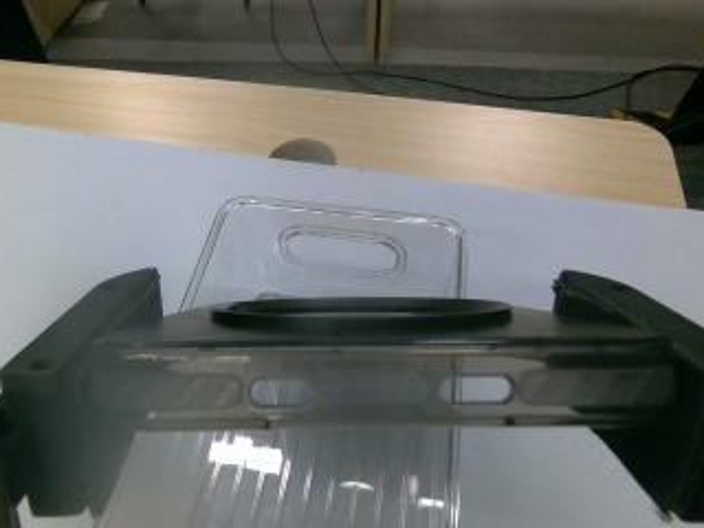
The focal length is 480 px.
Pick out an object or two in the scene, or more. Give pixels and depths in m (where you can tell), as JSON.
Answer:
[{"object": "phone case", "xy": [364, 386], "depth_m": 0.069}, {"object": "thin black ring", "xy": [359, 315]}]

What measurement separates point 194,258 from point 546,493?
0.679 feet

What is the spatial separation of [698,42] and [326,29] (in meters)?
1.154

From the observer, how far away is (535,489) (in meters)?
0.205

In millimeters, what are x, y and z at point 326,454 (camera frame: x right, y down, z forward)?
(-11, 83, 209)

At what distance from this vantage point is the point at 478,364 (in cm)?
6.9

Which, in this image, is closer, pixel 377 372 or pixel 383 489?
pixel 377 372

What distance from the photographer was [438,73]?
4.899 ft

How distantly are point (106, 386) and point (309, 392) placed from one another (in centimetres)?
3.0

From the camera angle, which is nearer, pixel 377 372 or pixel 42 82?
pixel 377 372

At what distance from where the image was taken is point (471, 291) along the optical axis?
258 mm

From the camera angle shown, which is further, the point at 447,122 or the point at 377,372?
the point at 447,122

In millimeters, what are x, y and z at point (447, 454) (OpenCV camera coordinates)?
(41, 82, 211)

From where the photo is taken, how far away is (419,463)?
0.681ft

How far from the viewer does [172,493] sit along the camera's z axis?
7.84 inches

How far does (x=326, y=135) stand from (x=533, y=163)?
0.148m

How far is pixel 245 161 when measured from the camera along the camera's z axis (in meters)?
0.312

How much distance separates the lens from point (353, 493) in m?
0.201
